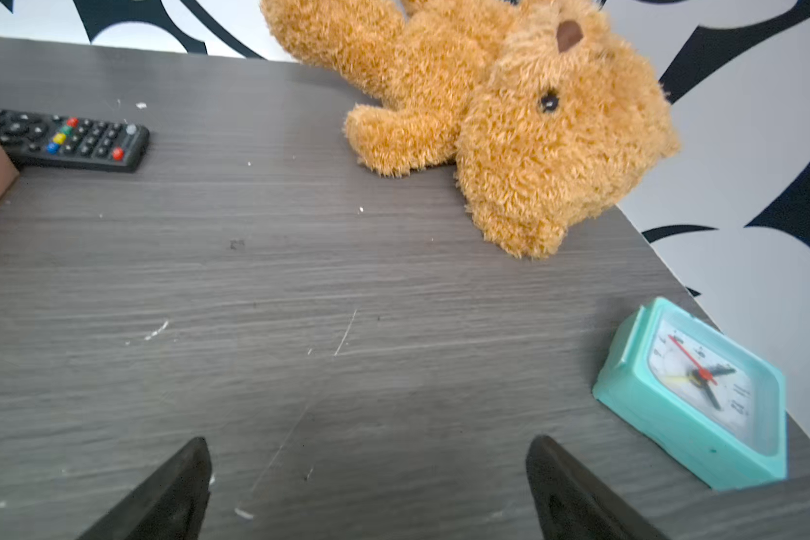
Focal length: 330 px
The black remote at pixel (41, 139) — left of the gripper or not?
Yes
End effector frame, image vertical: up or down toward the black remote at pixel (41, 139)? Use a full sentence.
Aiming the end effector at the black remote at pixel (41, 139) requires, in the camera image, a move up.
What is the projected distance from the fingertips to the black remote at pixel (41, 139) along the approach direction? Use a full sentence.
Only counting the approach direction, the black remote at pixel (41, 139) is forward of the fingertip plane by 168 mm.
